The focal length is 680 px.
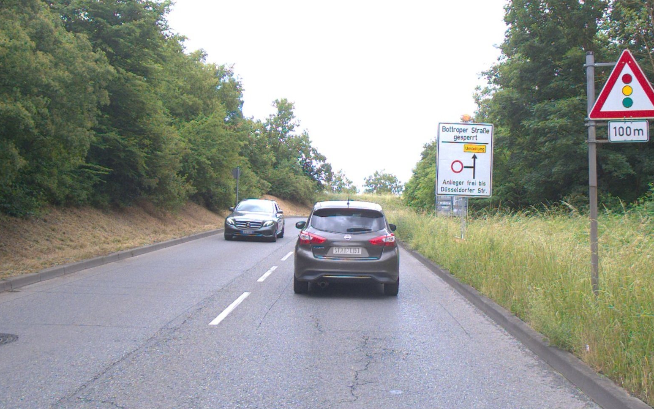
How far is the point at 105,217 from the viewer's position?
891 inches

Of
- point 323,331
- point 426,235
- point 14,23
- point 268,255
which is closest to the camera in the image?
point 323,331

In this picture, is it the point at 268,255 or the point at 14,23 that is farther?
the point at 268,255

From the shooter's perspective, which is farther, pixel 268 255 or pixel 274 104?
pixel 274 104

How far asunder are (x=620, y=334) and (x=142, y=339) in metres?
4.93

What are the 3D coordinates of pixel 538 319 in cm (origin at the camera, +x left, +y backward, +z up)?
(-211, -673, -109)

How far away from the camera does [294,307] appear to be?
32.9 feet

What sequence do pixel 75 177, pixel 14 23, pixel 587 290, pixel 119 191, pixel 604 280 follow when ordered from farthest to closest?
1. pixel 119 191
2. pixel 75 177
3. pixel 14 23
4. pixel 587 290
5. pixel 604 280

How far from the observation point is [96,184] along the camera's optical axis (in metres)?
22.5

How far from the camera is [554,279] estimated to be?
7948 mm

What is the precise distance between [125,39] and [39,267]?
11.5 metres

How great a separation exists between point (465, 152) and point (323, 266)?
970 cm

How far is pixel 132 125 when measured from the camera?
24.5 meters

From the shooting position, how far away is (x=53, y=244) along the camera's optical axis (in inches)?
673

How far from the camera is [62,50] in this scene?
47.3 feet

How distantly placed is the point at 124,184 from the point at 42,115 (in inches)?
526

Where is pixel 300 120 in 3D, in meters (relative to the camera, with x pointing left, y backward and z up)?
(3.00, -77.58, 9.11)

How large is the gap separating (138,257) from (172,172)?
37.7 feet

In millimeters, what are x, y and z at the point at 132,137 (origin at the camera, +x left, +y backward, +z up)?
(6586, -23424, 2184)

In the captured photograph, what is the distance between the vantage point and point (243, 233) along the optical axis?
24.9m

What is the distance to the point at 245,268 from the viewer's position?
598 inches

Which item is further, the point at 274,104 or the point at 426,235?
the point at 274,104

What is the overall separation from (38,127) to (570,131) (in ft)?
64.3
